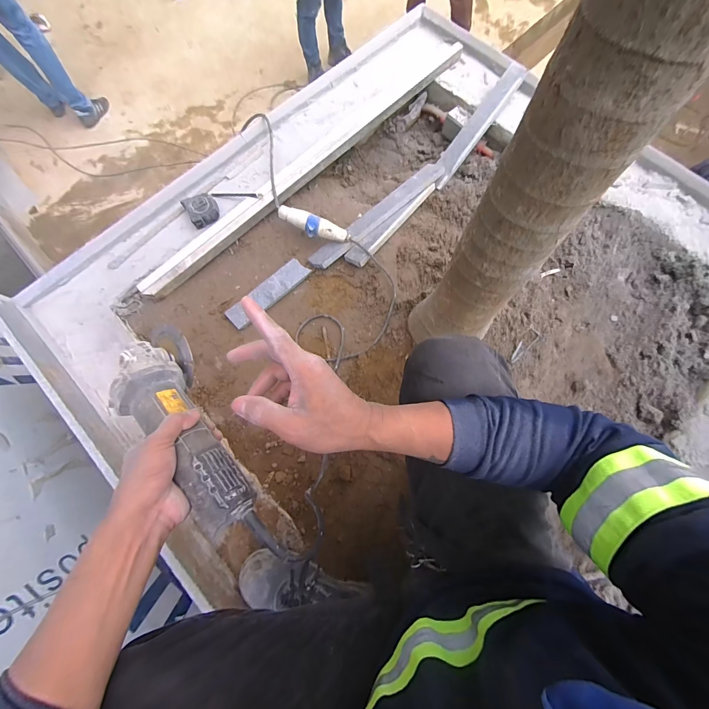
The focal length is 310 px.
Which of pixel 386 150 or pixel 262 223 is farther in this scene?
pixel 386 150

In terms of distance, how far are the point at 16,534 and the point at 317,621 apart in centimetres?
64.7

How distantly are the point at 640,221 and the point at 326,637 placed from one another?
3.916 feet

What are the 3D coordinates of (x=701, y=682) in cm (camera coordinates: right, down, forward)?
(17.9, 16.9, 15.7)

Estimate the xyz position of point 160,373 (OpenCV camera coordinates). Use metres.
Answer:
(-0.233, 0.022, 0.366)

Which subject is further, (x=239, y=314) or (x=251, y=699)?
(x=239, y=314)

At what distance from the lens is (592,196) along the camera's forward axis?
303 mm

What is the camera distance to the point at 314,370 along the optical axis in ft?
0.846

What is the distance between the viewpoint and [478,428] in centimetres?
28.8

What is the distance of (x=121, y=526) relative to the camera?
262mm

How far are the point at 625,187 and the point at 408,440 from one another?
1104 mm

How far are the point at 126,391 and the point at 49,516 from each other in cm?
59.4

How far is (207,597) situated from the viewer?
544 mm

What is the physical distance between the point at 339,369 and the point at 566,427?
564 millimetres

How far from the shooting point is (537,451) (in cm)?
28.0

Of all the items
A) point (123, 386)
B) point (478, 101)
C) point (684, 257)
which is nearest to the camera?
point (123, 386)

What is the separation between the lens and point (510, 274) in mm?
428

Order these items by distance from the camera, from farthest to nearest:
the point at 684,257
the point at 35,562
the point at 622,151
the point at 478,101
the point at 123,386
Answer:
1. the point at 478,101
2. the point at 684,257
3. the point at 35,562
4. the point at 123,386
5. the point at 622,151

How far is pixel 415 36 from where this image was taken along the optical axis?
103.8 centimetres

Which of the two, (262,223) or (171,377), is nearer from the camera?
(171,377)

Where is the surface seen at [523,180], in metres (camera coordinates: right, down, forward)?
(0.171, -0.176, 0.310)

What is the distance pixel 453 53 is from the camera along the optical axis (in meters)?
0.979

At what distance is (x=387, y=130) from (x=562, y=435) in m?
1.177
